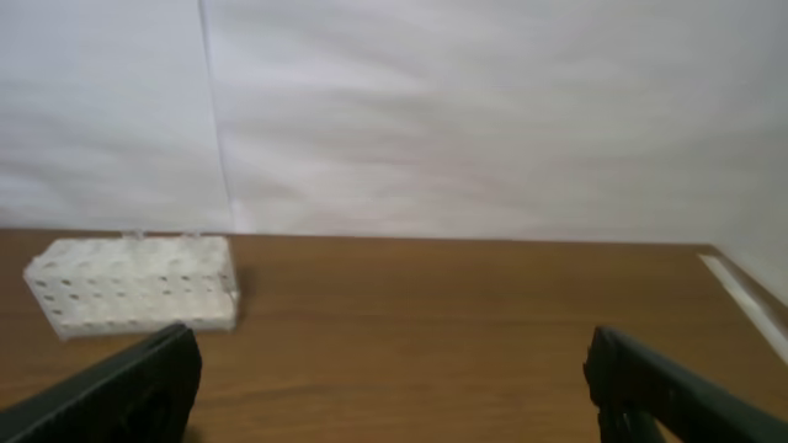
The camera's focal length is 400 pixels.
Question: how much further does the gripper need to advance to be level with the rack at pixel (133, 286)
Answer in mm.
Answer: 257mm

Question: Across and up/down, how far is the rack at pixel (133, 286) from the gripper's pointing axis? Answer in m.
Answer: 0.273m left; 0.178m down

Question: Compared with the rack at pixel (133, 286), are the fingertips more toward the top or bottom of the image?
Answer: bottom

